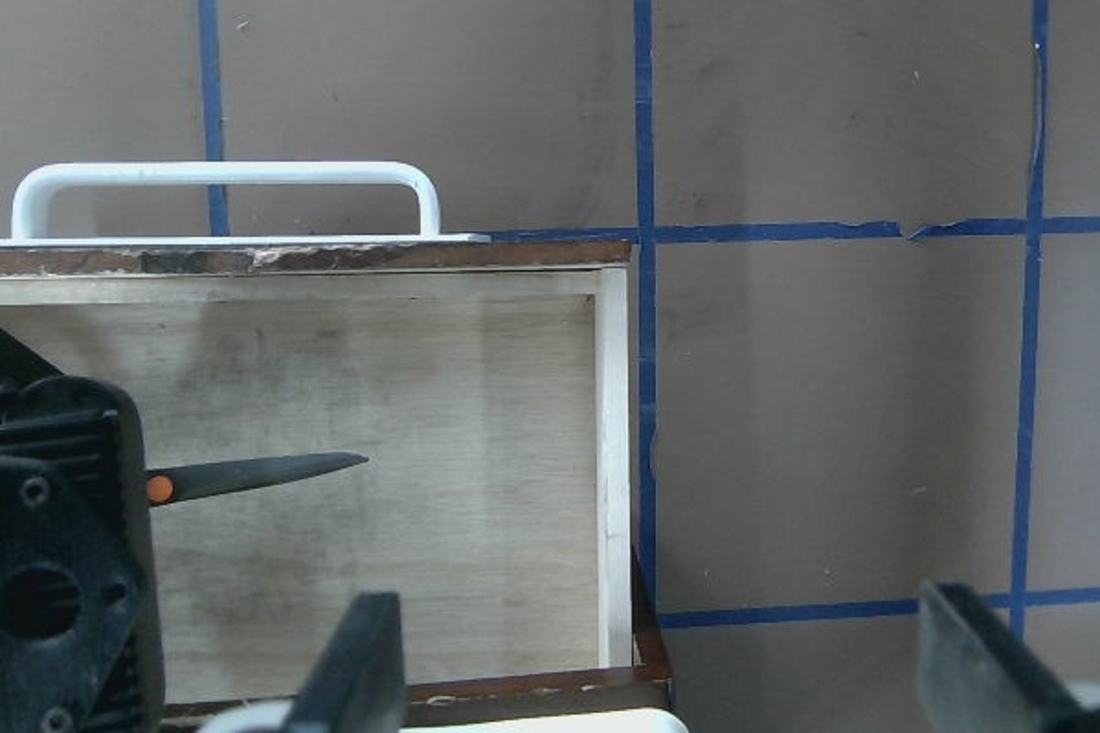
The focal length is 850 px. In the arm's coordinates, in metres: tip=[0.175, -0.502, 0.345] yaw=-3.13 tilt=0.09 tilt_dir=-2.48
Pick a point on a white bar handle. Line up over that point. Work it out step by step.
White bar handle: at (43, 182)
Going straight down, the gripper lands at: (587, 400)
Gap right in the image ~ -0.211 m
Gap up in the image ~ 0.099 m
Image right, in the arm's axes = (cos(yaw), sin(yaw)) = (cos(-3.13), sin(-3.13)) = (-1.000, -0.012)
Image up, in the arm's axes = (-sin(yaw), cos(yaw)) = (0.012, -1.000)
Move = gap right * image right + gap up * image up = -0.211 * (-1.000, -0.012) + 0.099 * (0.012, -1.000) = (0.212, -0.096) m
Goal = tip + move = (0.175, -0.502) + (0.212, -0.096) = (0.387, -0.598) m
Distance to move = sqrt(0.212**2 + (-0.096)**2) = 0.233 m
Lined up before moving (within 0.02 m)? 0.233 >= 0.02, so no
